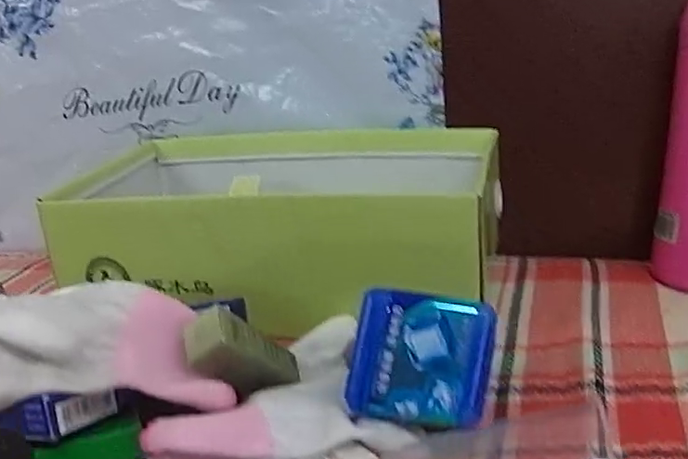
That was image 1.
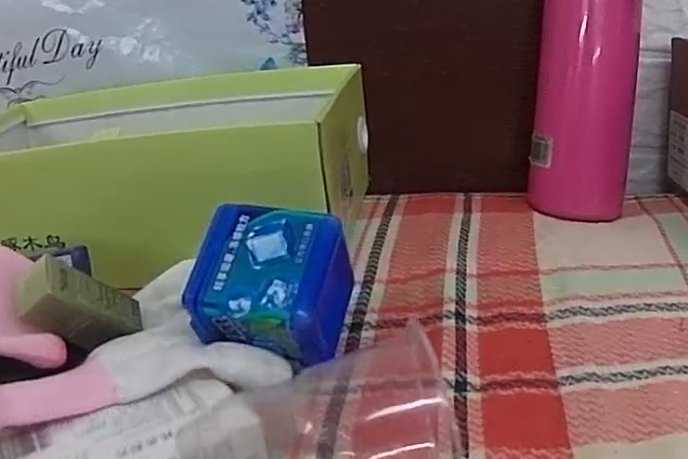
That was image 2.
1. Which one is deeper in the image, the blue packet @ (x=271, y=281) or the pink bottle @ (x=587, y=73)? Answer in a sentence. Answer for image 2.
My answer is the pink bottle.
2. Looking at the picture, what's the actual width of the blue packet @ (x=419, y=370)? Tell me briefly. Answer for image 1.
0.061 m or so.
